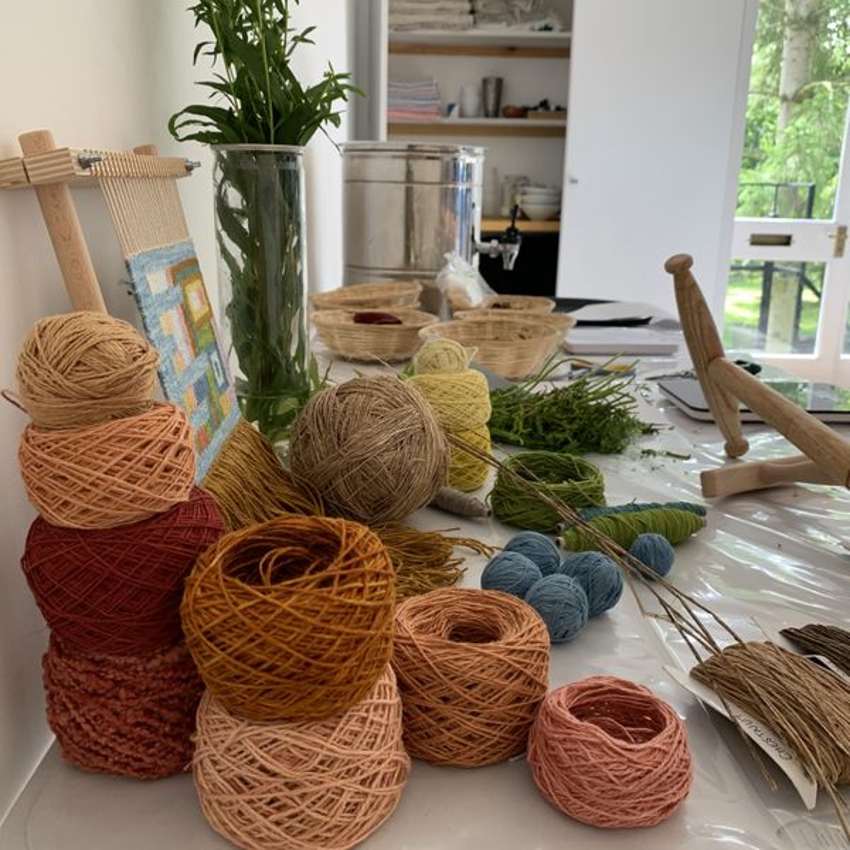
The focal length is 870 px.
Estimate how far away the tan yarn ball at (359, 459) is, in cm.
74.6
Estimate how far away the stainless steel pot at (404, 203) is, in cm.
183.3
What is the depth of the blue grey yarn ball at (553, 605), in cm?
63.7
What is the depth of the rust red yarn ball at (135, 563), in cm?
47.3
